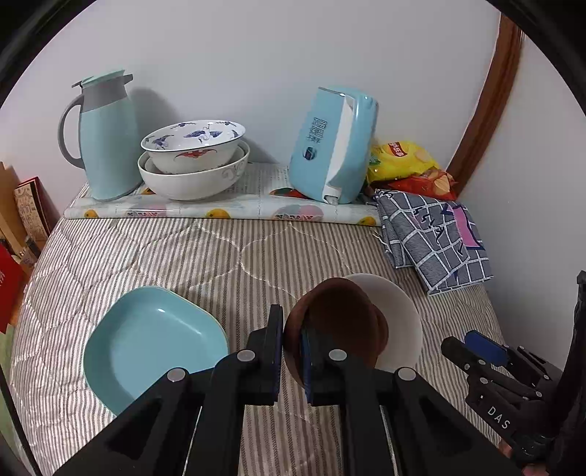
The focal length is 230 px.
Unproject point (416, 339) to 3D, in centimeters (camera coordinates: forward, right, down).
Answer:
(20.1, 13.6, 9.1)

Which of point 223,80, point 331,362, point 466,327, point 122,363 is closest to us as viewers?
point 331,362

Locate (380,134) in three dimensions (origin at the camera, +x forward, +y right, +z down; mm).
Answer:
(447, 215, -283)

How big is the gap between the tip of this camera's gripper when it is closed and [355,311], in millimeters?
41

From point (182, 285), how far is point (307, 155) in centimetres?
27.6

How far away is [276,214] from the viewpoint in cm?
34.0

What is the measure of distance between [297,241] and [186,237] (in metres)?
0.166

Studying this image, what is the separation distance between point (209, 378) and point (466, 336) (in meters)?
0.231

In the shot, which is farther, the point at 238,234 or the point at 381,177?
the point at 381,177

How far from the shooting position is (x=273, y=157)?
471 mm

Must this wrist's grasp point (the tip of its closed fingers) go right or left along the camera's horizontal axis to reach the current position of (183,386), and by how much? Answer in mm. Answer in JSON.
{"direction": "left", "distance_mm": 35}

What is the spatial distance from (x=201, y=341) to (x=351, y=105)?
13.65 inches

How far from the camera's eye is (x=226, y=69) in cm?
30.5

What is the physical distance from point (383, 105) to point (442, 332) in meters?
0.469

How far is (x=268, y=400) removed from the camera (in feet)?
0.214

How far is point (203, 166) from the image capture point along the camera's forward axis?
0.959 feet

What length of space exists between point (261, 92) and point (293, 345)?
1.459ft

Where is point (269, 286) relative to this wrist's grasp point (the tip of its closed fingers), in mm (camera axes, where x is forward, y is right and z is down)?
(150, -25, 5)

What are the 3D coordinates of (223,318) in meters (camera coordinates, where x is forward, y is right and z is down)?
(0.243, -0.075, 0.073)

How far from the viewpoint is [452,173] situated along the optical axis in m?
0.511

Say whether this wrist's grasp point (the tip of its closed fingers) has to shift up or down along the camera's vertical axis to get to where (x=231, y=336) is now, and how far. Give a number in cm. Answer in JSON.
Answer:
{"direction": "down", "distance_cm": 5.6}

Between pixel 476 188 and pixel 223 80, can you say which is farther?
pixel 476 188

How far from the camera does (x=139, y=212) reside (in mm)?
298

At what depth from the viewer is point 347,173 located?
0.295 m

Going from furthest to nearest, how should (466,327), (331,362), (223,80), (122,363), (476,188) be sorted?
(476,188) → (223,80) → (466,327) → (122,363) → (331,362)

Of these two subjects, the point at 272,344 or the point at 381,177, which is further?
the point at 381,177

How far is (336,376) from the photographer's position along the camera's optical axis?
7.2 centimetres
